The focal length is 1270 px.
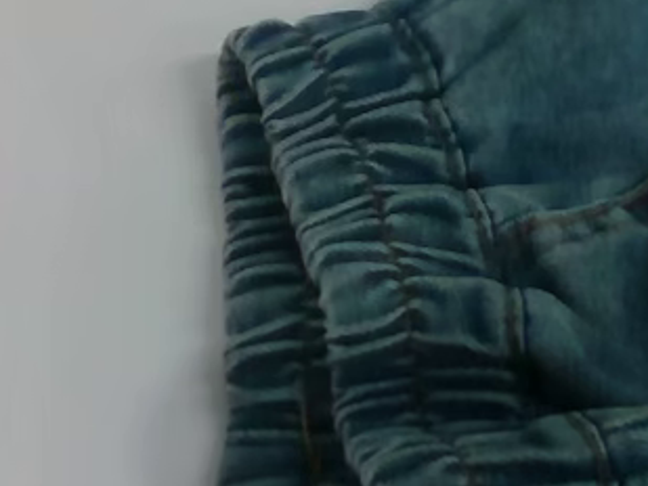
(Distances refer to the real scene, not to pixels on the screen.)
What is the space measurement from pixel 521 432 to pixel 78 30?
0.151 m

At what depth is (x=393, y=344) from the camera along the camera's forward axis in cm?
26.4

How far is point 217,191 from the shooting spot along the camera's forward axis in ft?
0.978

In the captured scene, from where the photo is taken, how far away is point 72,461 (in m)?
0.265

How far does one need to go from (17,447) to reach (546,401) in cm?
11.1

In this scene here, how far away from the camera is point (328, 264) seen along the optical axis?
0.888 feet

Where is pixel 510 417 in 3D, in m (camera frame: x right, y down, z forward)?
(0.039, 0.036, 0.262)

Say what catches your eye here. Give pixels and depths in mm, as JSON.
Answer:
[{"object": "gathered waistband", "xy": [403, 464], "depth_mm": 241}]

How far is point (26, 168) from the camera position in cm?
29.9

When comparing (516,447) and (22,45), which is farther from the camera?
(22,45)

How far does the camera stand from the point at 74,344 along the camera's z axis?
0.278 m

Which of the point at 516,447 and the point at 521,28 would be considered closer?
the point at 516,447

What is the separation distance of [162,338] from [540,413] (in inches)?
3.27

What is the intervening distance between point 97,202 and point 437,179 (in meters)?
0.078

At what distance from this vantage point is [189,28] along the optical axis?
0.320 meters

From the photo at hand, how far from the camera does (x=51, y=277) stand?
0.286 meters

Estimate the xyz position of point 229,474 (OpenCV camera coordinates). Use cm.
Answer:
(-1.9, 4.8, 26.2)
